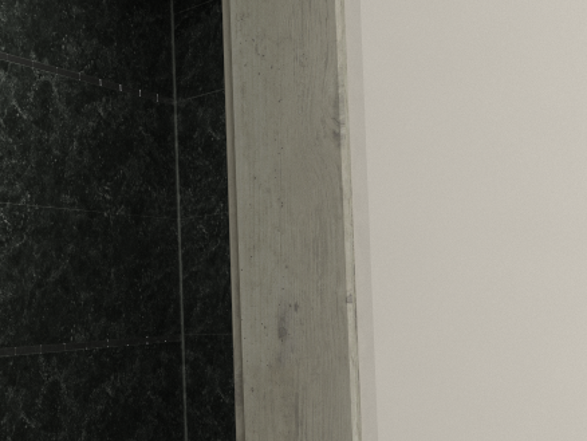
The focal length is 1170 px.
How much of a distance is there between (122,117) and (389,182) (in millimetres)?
3935

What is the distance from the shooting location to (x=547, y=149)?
1.46m

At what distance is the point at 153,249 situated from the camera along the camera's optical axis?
5509mm

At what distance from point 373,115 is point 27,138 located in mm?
3408

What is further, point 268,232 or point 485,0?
point 268,232

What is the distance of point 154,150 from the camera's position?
18.3 ft

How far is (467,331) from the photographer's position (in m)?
1.49

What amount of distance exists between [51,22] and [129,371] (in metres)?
1.53

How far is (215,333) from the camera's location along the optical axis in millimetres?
5468

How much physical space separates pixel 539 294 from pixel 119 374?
395 centimetres

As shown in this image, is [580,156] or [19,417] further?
[19,417]

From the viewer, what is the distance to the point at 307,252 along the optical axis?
1597 millimetres

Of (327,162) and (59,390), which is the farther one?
(59,390)

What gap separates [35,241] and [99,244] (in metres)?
0.42

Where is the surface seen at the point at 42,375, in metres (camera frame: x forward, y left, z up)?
(4.75, 0.97, -0.61)

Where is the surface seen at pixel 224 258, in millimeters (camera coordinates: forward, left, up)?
(5415, 305, -171)

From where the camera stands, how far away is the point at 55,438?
4795 mm

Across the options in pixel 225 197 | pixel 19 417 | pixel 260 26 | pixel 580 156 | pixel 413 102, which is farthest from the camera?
pixel 225 197

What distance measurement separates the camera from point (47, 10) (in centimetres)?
494

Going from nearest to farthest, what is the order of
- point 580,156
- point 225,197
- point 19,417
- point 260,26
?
point 580,156 → point 260,26 → point 19,417 → point 225,197

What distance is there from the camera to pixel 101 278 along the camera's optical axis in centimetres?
514

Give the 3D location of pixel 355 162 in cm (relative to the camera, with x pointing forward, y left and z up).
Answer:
(157, -8, 8)

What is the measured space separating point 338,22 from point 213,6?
4014 millimetres
